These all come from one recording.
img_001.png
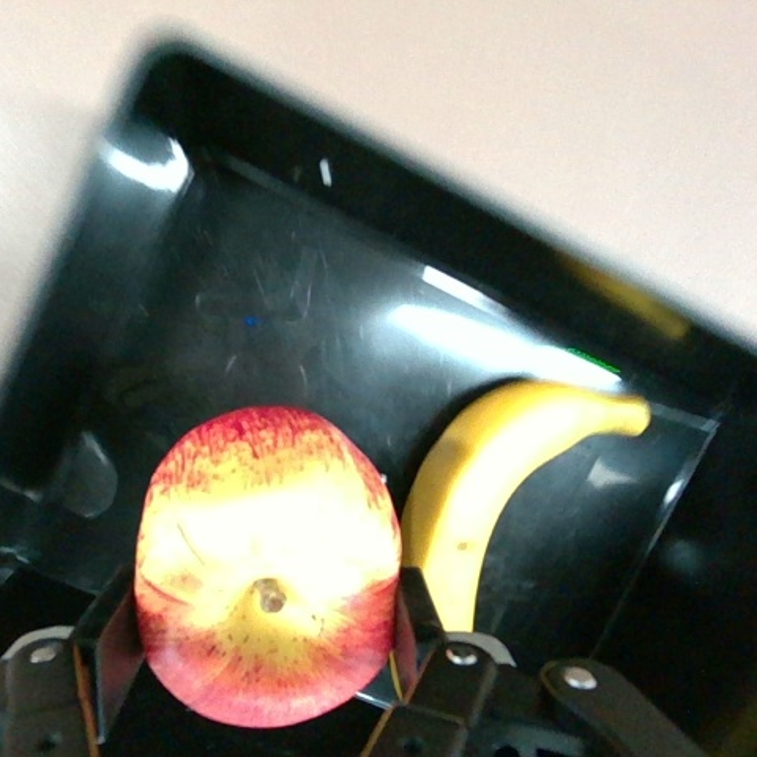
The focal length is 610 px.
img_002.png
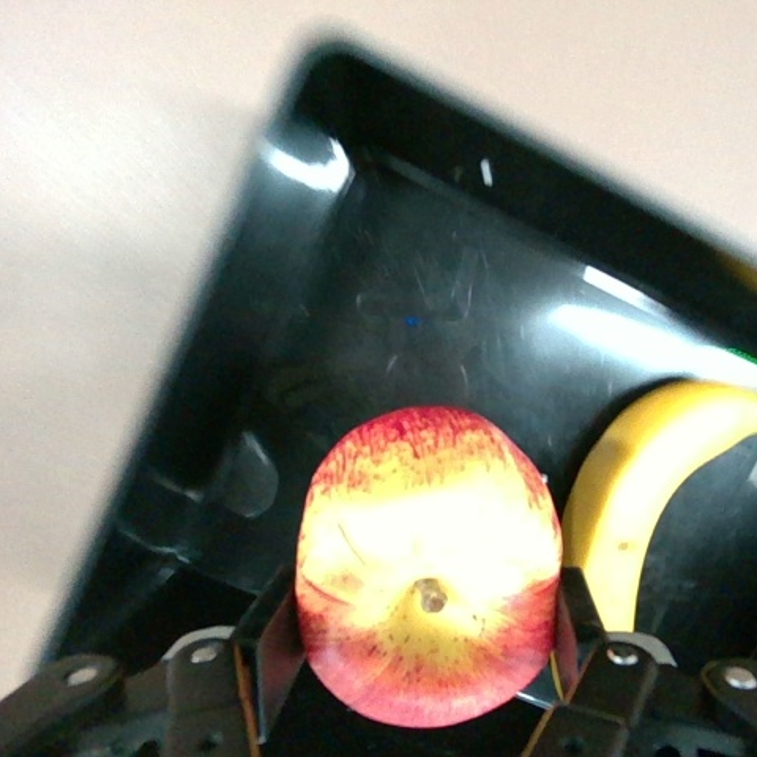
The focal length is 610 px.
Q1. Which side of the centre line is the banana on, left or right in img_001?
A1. Right

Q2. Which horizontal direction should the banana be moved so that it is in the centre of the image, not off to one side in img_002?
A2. Left

